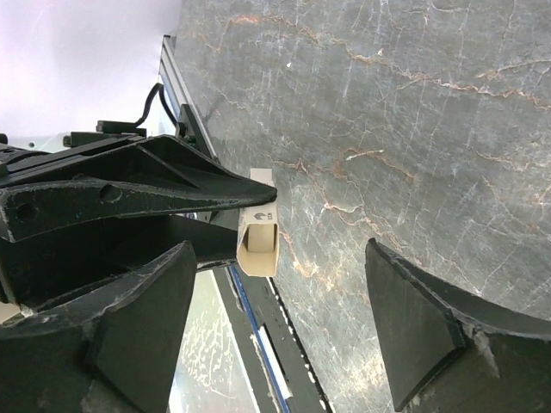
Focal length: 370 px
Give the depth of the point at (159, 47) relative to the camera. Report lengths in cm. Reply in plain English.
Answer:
The point at (159, 47) lies at roughly 69.7 centimetres from the camera.
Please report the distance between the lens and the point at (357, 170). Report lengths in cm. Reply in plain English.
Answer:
Measured from the camera, the point at (357, 170) is 23.2 centimetres away.
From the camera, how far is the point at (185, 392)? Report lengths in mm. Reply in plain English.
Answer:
Seen from the camera, the point at (185, 392) lies at a depth of 633 millimetres.
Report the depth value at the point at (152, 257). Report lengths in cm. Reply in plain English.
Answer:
From the viewpoint of this photo, the point at (152, 257) is 20.1 centimetres away.
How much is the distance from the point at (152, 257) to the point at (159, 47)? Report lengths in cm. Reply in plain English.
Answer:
Taking depth into account, the point at (152, 257) and the point at (159, 47) are 61.1 centimetres apart.
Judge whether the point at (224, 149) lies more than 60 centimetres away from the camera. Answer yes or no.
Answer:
No.
